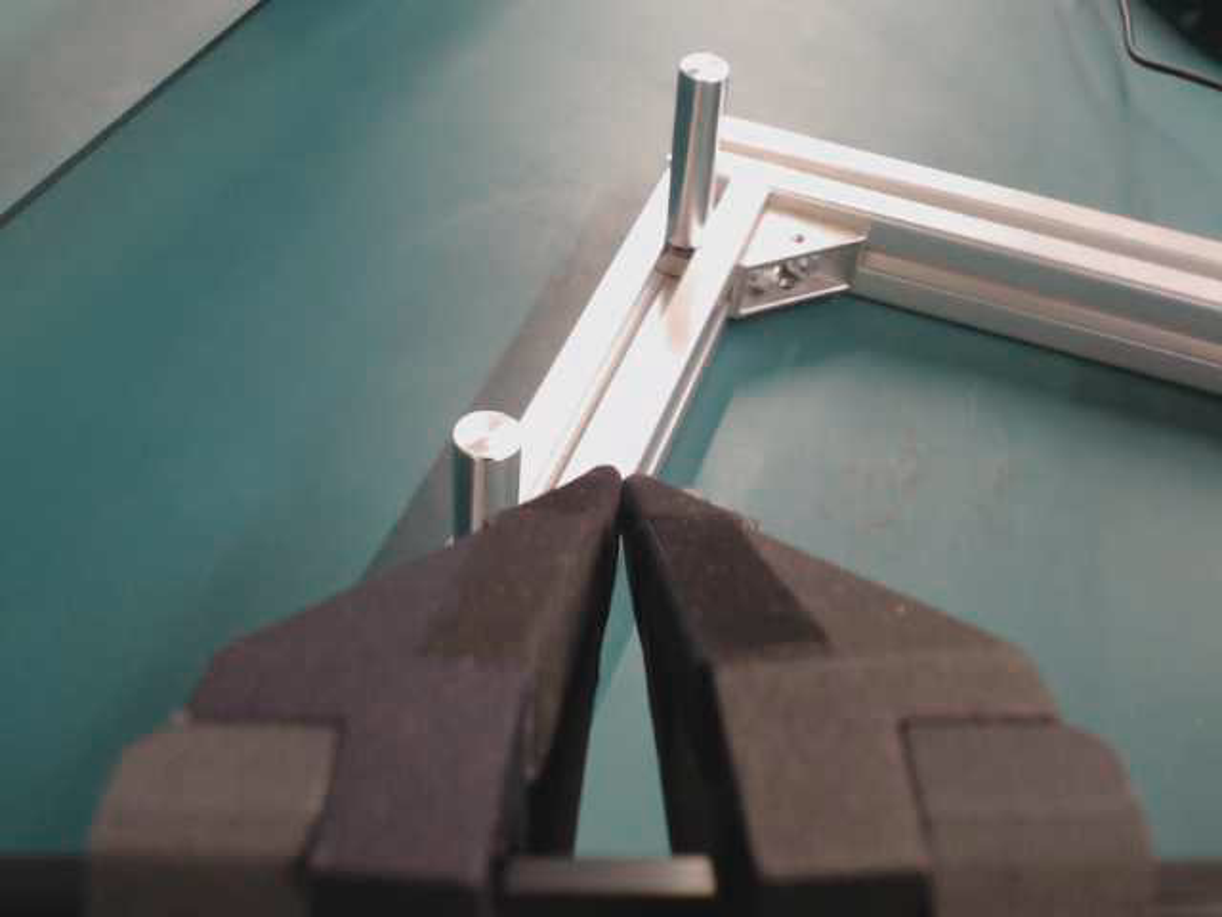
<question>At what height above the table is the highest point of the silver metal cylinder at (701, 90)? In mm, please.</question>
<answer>82 millimeters.</answer>
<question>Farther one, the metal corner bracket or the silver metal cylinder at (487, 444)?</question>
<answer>The metal corner bracket.</answer>
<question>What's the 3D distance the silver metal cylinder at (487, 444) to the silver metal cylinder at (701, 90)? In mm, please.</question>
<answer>131 millimeters.</answer>
